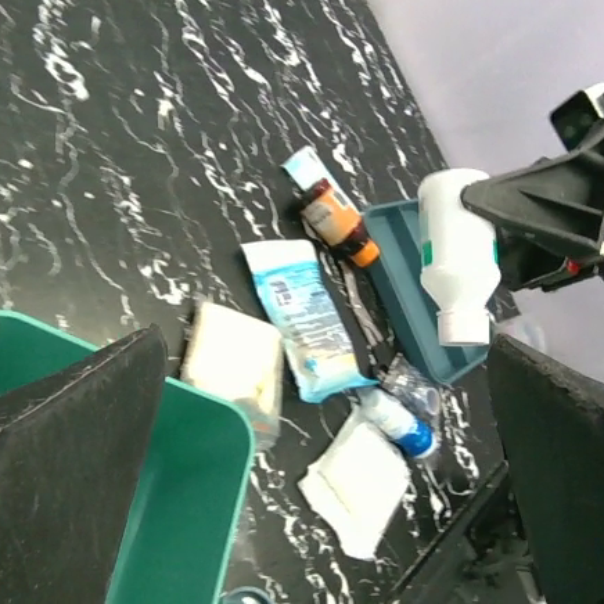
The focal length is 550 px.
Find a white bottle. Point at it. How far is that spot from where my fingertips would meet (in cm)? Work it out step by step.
Where the fingertips would meet: at (322, 344), depth: about 14.9 cm
White bottle: at (460, 258), depth: about 30.0 cm
Forward = object depth - fingertip depth = 30.0 - 14.9 = 15.1 cm
Right of the fingertips: about 7.4 cm
Down from the fingertips: about -2.8 cm
Distance = sqrt(forward^2 + right^2 + down^2) = sqrt(15.1^2 + 7.4^2 + (-2.8)^2) = 17.0 cm
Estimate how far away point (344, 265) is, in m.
0.589
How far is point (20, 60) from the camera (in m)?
0.425
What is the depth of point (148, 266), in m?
0.436
